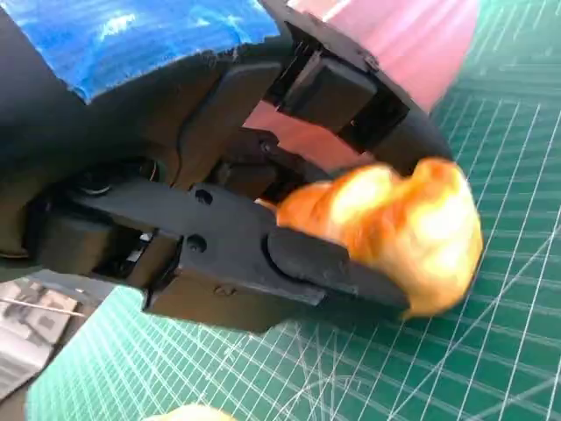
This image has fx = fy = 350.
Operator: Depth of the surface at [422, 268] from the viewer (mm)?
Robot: 99 mm
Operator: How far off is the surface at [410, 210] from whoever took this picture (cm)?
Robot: 10.1 cm
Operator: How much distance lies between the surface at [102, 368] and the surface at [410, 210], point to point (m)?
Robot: 0.266 m
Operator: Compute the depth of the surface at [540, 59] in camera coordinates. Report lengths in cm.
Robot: 18.3 cm
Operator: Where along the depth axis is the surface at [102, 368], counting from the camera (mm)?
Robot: 261 mm
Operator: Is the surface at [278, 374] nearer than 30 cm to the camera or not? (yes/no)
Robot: Yes
